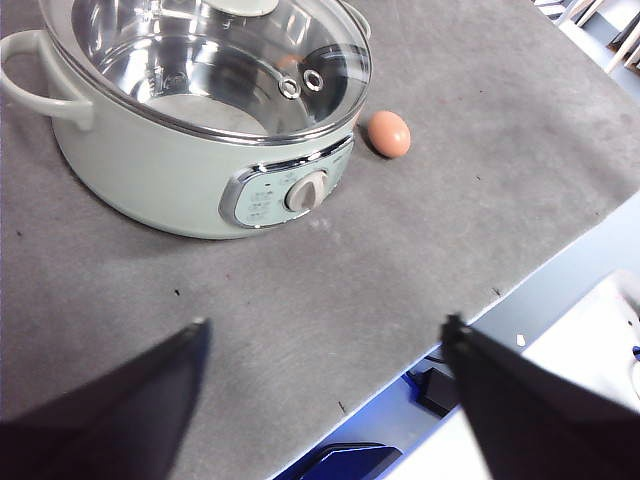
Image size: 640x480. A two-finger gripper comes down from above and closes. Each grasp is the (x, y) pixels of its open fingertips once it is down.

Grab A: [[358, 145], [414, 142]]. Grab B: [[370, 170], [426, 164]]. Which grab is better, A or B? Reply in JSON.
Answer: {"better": "A", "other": "misses"}

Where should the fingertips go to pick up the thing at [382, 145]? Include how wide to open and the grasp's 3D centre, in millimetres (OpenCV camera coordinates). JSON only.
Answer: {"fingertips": [[358, 123], [412, 157]], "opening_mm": 76, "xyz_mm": [69, -118, 536]}

